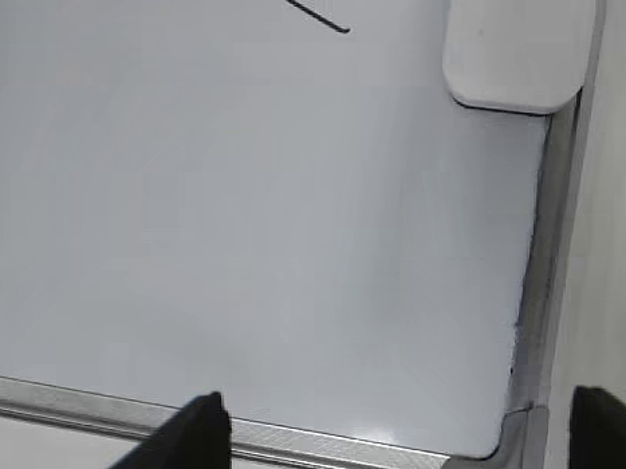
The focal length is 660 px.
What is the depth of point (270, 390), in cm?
30.9
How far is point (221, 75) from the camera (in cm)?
31.8
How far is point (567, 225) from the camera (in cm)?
30.7
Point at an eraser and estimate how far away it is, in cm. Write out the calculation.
Location: (512, 54)
Edges: (443, 57), (587, 57)
Apparent size = 587 − 443 = 144 px
True size ≈ 6.5 cm
Distance = focal length × true size ÷ apparent size = 660 × 6.5 ÷ 144 = 29.8 cm
